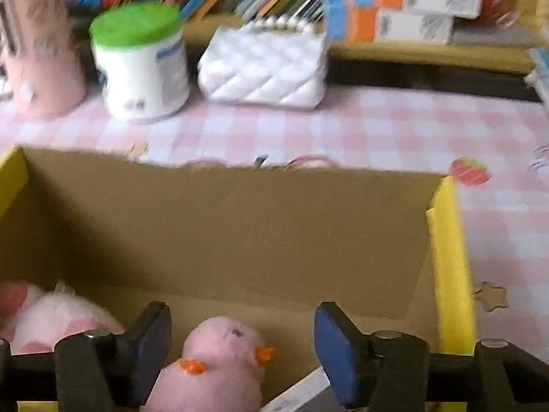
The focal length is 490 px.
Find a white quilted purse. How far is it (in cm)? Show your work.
Pixel: (261, 70)
Endpoints: (201, 56), (326, 65)
Span in the image = sqrt((326 - 201)^2 + (65 - 56)^2) = 125 px
Actual span ≈ 12.4 cm
Depth = focal length * actual span / span in the image = 490 * 12.4 / 125 = 48.6 cm
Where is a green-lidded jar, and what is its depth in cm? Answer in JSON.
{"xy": [138, 60], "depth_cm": 44.4}
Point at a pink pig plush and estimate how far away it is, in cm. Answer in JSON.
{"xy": [49, 317], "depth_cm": 22.9}
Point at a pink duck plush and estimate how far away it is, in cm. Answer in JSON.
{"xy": [217, 376], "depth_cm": 22.2}
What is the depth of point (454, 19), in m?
0.52
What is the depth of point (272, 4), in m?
0.56
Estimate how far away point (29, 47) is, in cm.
46.0
